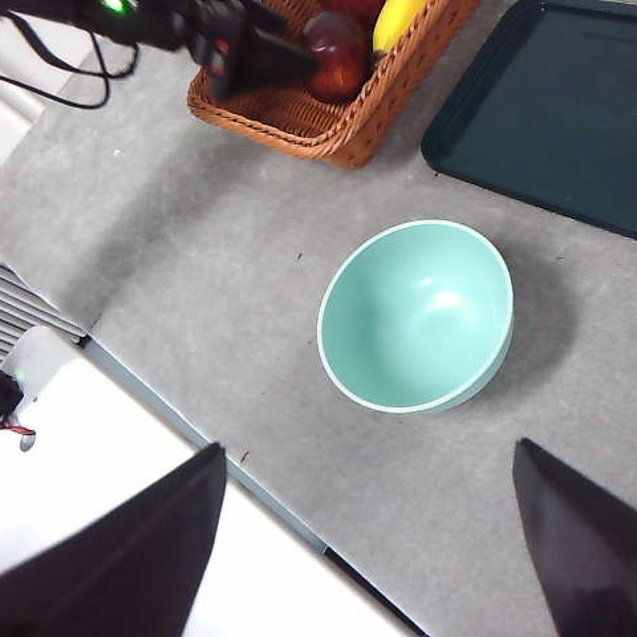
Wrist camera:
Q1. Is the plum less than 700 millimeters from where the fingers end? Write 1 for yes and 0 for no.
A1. 1

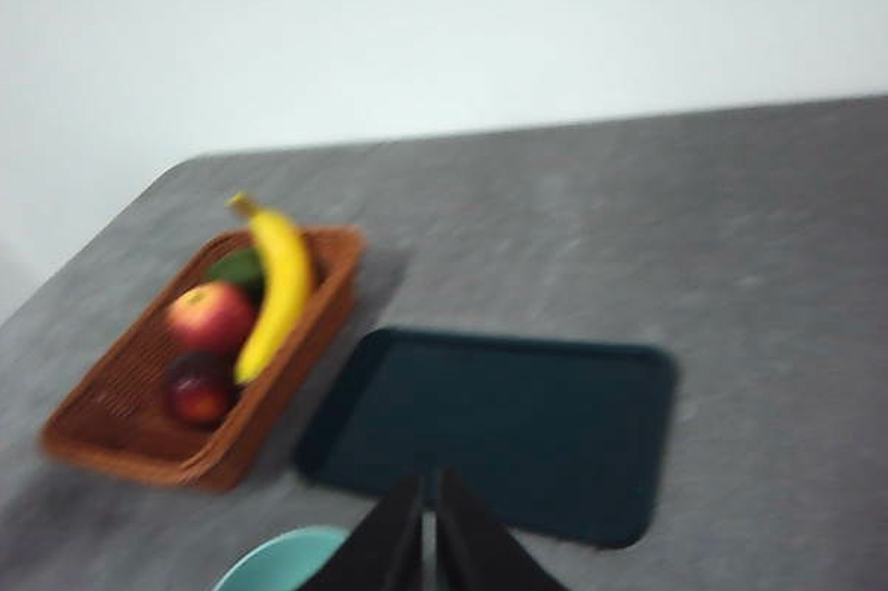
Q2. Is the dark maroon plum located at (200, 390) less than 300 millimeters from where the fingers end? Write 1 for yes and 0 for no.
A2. 0

